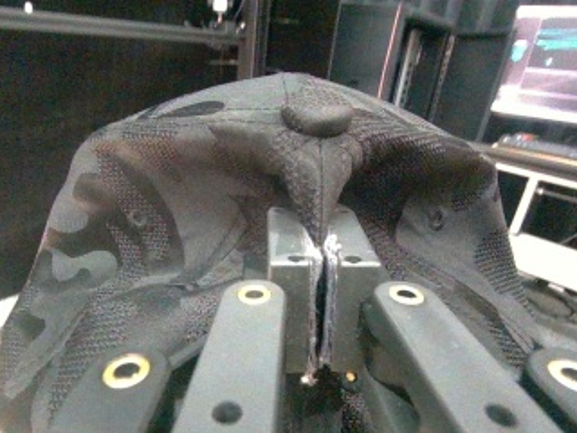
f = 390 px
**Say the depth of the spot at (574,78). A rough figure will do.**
about 134 cm

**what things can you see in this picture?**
there's a dark cap, the gripper's fingers, a lit screen on the right, and some dark metal frames and panels behind.

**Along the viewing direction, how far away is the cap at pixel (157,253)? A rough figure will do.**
about 12 cm

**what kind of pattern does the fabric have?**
it has a dark camo pattern with mesh-like patches.

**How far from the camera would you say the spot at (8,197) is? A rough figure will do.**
about 111 cm

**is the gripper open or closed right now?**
it's mostly closed, with its fingers pinched together on some fabric.

